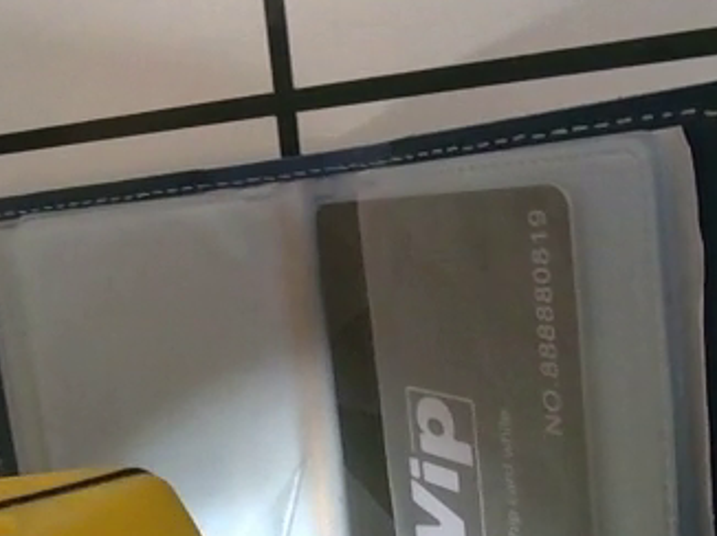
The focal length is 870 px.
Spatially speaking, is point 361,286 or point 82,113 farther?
point 82,113

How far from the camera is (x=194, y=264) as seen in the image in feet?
0.498

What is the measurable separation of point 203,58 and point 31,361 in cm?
6.8

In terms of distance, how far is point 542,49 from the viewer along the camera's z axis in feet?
0.446

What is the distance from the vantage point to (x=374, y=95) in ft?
0.477

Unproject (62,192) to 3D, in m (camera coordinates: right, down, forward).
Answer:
(-0.057, -0.015, 0.168)

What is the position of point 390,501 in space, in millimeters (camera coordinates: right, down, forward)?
(5, 37, 137)

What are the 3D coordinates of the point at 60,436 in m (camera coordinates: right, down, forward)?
(-0.059, 0.033, 0.167)

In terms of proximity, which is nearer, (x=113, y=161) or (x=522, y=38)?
(x=522, y=38)

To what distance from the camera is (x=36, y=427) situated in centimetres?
17.0

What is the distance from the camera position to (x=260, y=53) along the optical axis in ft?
0.496

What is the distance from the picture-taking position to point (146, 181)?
0.160 meters

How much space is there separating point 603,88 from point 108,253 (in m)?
0.090

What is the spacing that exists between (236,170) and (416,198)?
0.042m

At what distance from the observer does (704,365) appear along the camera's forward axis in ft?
0.355

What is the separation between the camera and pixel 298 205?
0.469 ft

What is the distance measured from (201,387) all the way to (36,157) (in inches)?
2.28

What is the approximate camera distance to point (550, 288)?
0.114m

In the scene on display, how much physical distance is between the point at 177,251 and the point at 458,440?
61 mm
